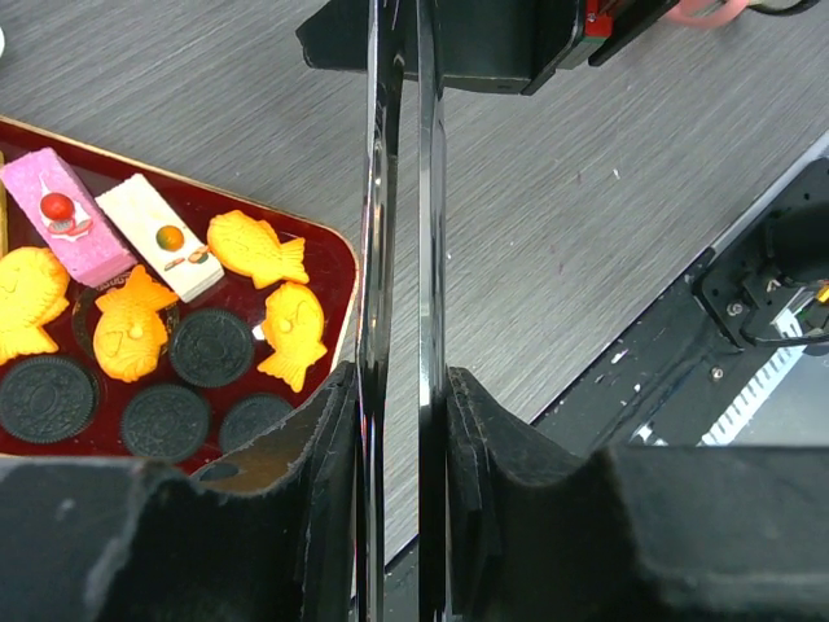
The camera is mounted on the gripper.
Would the gripper be moving away from the black round pastry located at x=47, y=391 if it shifted to the right?
A. Yes
B. No
A
Does the dark red tray located at x=329, y=255 need to move down or up in the image so that it reaches the black round pastry?
A. down
B. up
A
Select right or left: which side of the dark red tray located at x=329, y=255 is the gripper on in the image?
A. left
B. right
B
